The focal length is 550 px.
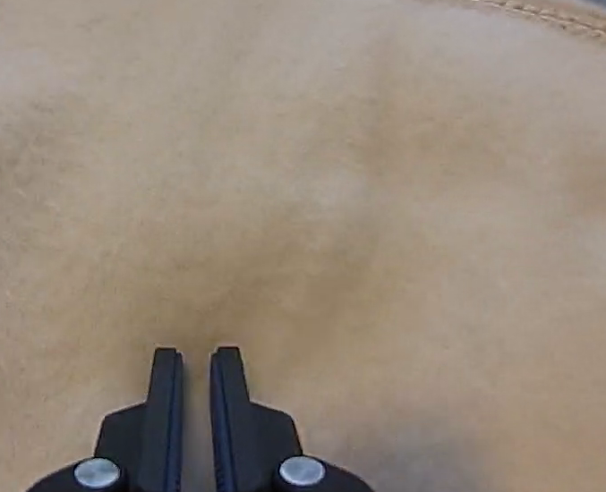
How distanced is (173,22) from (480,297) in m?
0.14

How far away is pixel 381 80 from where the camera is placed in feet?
0.57

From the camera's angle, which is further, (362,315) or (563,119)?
(563,119)

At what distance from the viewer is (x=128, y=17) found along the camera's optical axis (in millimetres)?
185

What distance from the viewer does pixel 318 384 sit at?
12.3 cm

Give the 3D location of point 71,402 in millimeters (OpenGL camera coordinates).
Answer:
(-50, -36, -111)

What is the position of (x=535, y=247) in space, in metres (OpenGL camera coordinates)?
(0.069, -0.001, -0.152)

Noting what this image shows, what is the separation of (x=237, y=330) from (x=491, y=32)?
15.4 centimetres

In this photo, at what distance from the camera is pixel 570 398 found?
5.18 inches

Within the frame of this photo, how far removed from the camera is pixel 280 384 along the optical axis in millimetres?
122

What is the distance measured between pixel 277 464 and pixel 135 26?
162mm

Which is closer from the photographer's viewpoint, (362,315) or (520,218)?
(362,315)

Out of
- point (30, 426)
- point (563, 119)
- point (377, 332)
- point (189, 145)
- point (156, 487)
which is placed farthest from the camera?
point (563, 119)

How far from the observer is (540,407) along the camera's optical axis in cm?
12.9

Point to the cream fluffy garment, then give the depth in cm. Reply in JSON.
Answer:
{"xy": [192, 181], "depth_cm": 14.7}

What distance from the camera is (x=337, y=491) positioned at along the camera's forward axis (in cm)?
7.6

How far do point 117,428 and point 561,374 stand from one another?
113 mm

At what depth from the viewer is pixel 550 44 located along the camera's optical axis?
20.1 cm
